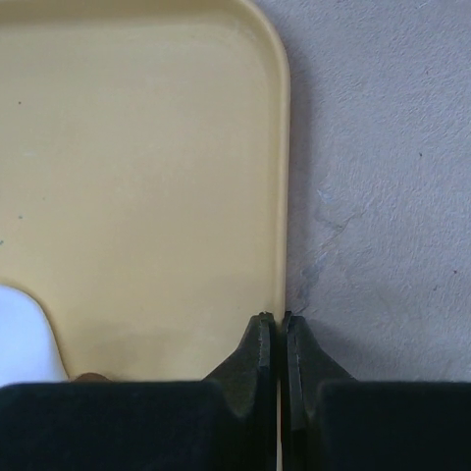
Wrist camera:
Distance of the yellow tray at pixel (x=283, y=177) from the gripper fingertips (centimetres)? About 4.8 centimetres straight-line.
